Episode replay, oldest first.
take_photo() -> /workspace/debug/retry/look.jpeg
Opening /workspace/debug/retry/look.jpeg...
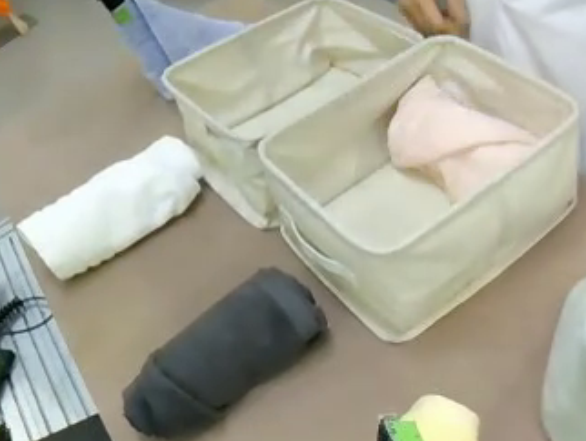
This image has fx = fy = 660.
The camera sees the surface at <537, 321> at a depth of 62 cm.
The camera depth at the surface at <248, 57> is 89 cm.
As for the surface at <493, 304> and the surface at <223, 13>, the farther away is the surface at <223, 13>.
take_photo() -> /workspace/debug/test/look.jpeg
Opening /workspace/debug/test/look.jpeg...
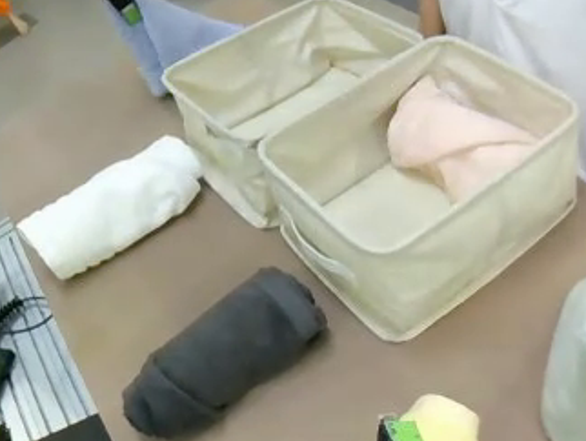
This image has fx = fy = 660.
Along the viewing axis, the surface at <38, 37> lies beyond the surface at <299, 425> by 283 cm.
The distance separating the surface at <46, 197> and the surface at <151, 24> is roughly 31 cm.
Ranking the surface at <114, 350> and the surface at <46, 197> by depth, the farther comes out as the surface at <46, 197>.
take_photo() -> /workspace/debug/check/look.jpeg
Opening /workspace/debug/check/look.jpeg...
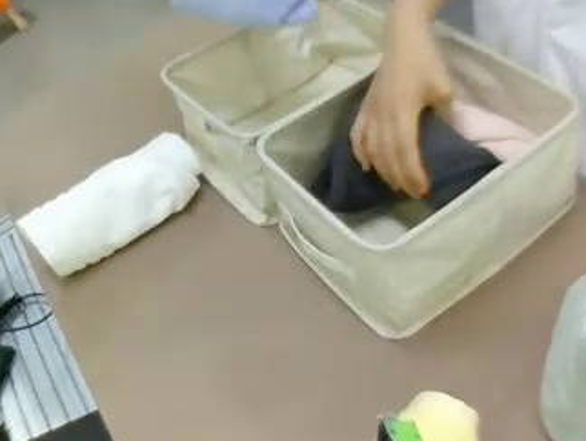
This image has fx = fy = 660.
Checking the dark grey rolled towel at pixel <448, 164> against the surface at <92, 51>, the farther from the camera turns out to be the surface at <92, 51>.
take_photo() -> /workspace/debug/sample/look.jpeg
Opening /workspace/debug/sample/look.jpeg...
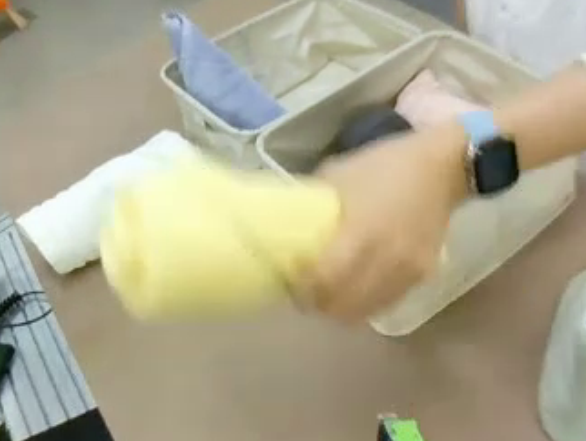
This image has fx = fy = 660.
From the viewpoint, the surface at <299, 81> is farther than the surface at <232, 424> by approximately 33 cm.
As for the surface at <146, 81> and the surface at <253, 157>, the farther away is the surface at <146, 81>.
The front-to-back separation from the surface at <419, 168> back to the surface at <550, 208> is 28 cm.
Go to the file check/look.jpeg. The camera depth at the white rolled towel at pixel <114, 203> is 78 cm.
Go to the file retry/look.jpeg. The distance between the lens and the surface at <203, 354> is 60 cm.
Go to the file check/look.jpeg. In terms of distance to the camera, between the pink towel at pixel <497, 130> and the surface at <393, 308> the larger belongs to the pink towel at pixel <497, 130>.
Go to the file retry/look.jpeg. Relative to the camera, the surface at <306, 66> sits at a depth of 94 cm.
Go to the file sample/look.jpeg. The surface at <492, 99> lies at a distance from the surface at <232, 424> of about 46 cm.
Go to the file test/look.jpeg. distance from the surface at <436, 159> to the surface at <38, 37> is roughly 327 cm
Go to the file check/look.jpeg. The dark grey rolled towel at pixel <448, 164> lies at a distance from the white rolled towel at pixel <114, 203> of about 40 cm.
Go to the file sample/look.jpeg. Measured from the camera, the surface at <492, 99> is 73 cm away.
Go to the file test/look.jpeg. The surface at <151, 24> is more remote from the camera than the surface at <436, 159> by 21 cm.
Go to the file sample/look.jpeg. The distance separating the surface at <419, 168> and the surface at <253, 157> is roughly 35 cm.
